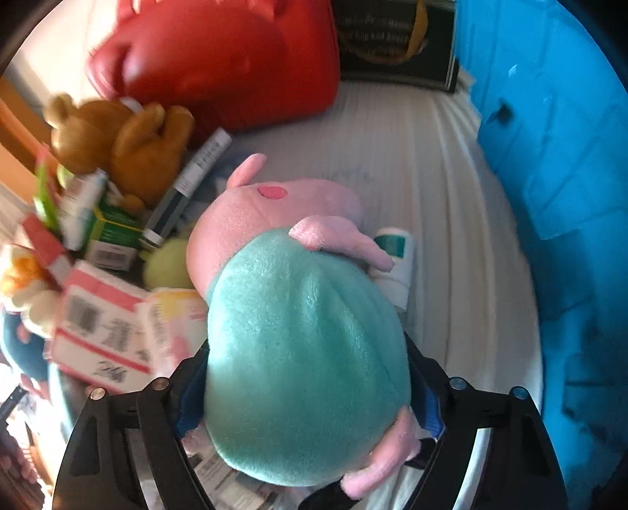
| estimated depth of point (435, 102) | 24 cm |
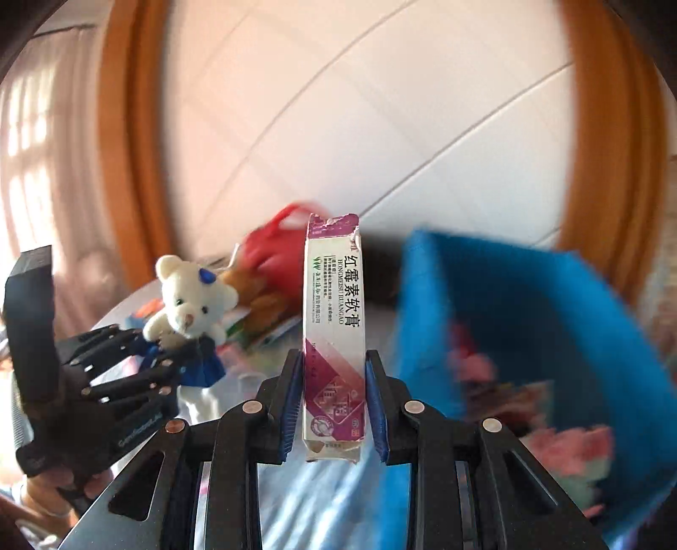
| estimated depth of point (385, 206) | 72 cm |
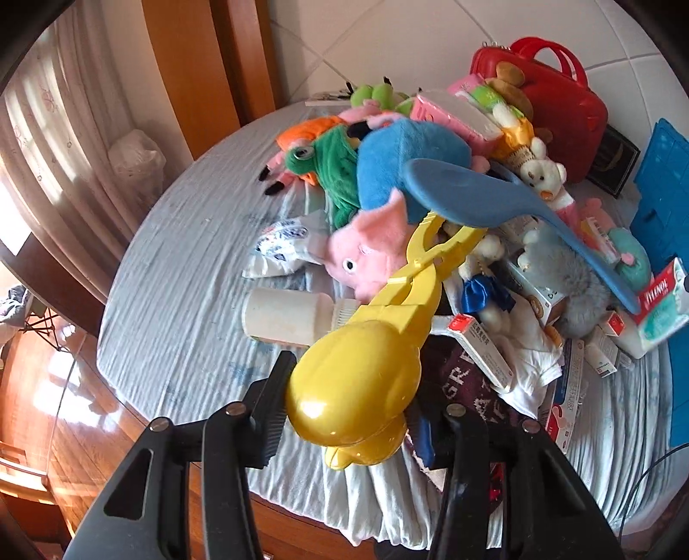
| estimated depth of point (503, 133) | 19 cm |
